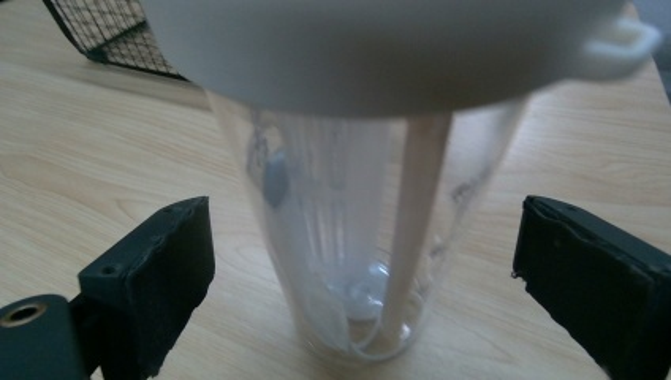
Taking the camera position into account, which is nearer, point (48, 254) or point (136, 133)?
point (48, 254)

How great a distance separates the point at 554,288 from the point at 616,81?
1.073 feet

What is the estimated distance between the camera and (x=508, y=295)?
0.597ft

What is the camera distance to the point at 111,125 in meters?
0.290

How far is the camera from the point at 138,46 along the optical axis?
37.6cm

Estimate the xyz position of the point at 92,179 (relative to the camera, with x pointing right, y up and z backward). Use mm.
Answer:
(-176, 8, -249)

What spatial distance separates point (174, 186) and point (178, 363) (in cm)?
12.2

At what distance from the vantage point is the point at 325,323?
0.163 metres

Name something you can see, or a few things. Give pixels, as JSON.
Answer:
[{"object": "clear tumbler", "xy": [372, 197]}, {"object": "pale straw", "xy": [415, 230]}]

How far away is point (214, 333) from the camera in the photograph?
17.4 centimetres

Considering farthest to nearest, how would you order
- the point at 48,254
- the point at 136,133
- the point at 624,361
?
1. the point at 136,133
2. the point at 48,254
3. the point at 624,361

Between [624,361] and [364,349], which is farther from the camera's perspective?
[364,349]

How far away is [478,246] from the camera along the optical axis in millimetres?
202

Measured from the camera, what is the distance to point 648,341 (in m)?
0.060

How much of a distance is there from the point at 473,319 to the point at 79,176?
281 millimetres

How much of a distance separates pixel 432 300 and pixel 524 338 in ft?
0.151

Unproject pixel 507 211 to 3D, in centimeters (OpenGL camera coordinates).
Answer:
(11.0, -1.3, -21.8)

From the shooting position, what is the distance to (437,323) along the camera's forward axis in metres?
0.174
